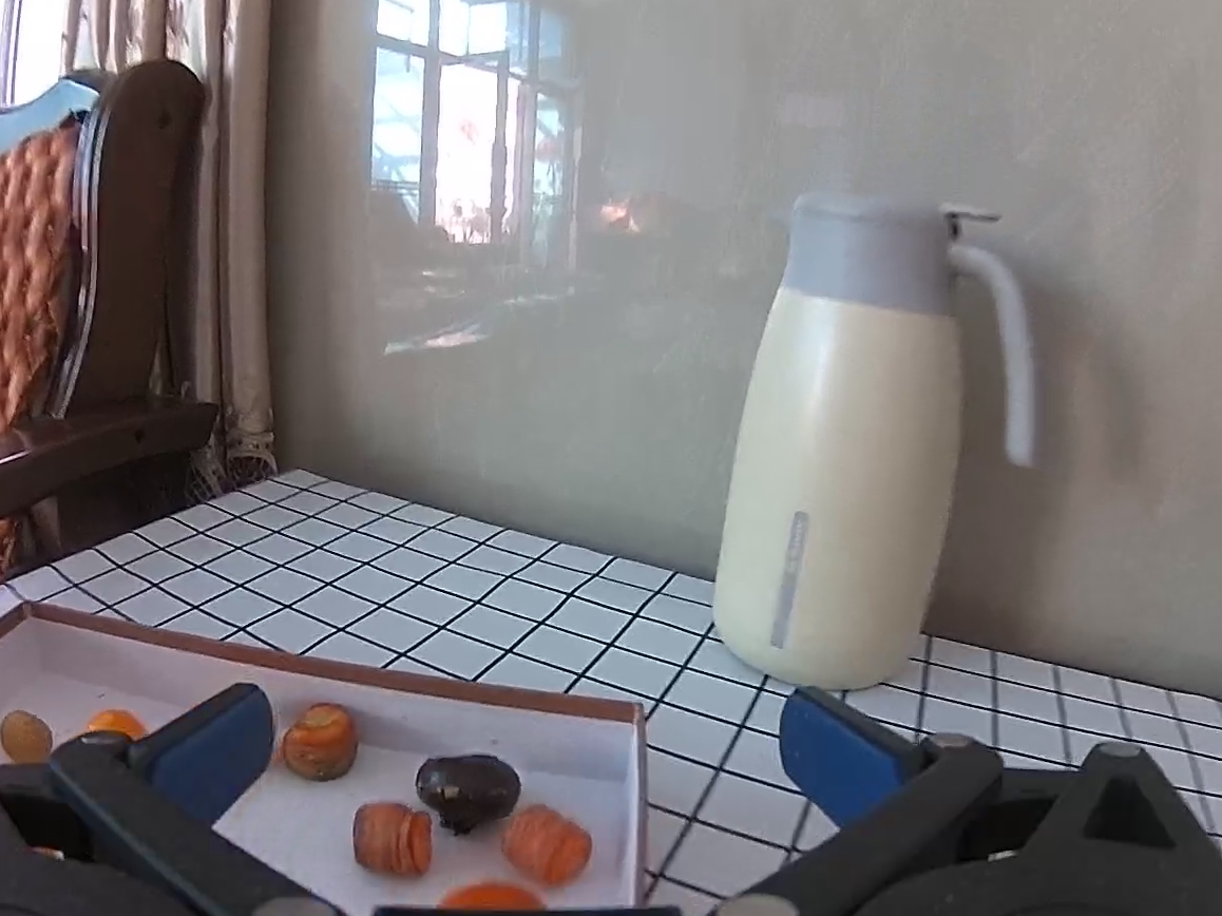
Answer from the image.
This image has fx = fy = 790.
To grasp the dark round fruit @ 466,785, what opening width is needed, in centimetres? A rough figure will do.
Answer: 4 centimetres
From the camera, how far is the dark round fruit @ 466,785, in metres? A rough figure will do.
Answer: 0.30 metres
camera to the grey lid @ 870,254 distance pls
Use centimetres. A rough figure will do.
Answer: 36 centimetres
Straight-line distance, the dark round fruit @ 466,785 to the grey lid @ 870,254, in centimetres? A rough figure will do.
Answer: 32 centimetres
